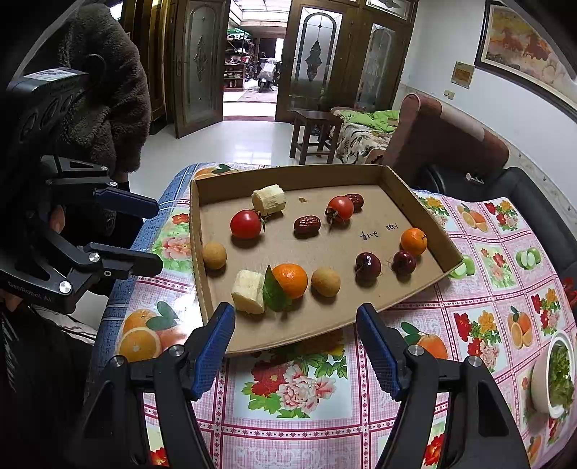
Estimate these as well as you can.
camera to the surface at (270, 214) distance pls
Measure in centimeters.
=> 26.5 centimeters.
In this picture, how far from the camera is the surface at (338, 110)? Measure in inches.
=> 84.1 inches.
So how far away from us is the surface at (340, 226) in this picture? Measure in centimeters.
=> 27.2 centimeters.
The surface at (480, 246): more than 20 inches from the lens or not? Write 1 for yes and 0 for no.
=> 0
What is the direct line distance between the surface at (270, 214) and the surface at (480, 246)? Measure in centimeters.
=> 37.1 centimeters.
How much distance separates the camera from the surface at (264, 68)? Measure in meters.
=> 3.367 meters.
